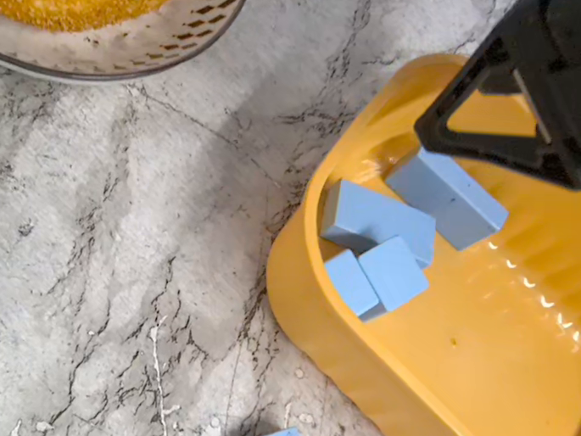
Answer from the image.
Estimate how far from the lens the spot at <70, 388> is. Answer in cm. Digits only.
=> 23.0
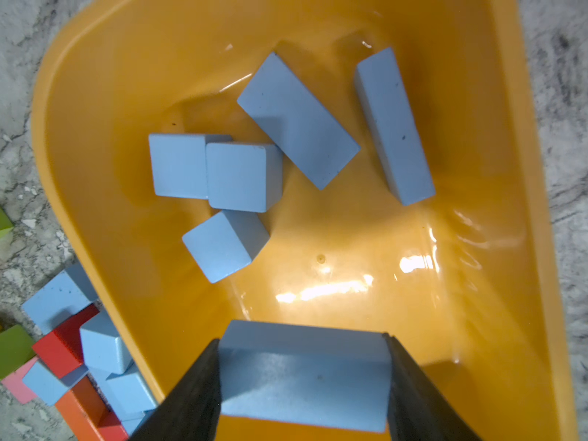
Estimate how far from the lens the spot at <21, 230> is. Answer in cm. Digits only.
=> 20.2
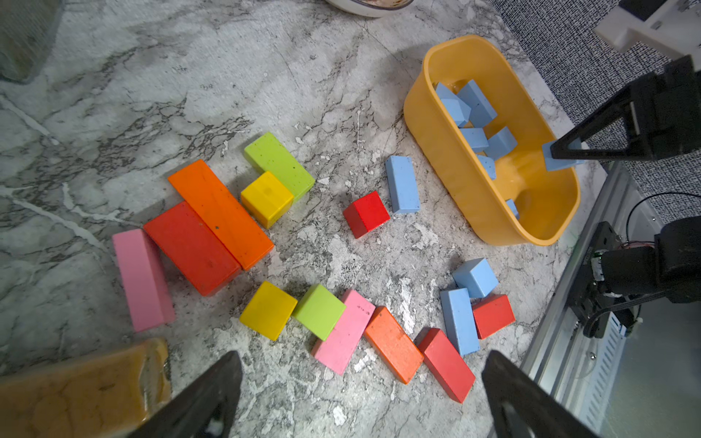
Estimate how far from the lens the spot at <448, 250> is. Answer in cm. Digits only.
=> 28.6
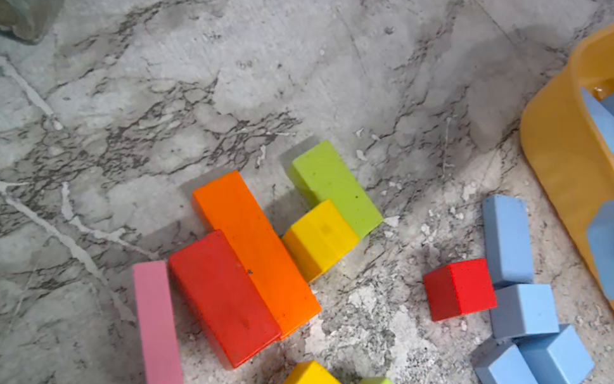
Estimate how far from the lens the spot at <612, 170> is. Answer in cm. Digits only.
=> 26.6
